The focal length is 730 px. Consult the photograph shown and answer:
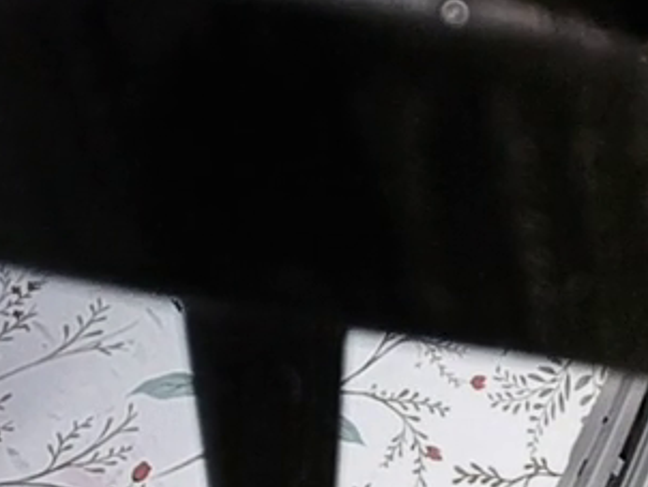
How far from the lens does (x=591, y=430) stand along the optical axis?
1.111ft

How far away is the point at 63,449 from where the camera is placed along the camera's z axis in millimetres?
240

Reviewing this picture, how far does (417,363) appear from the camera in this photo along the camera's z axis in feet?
1.040

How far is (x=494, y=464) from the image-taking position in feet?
1.007

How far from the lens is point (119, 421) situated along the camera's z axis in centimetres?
25.4

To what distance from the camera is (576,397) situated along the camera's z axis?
1.128 feet
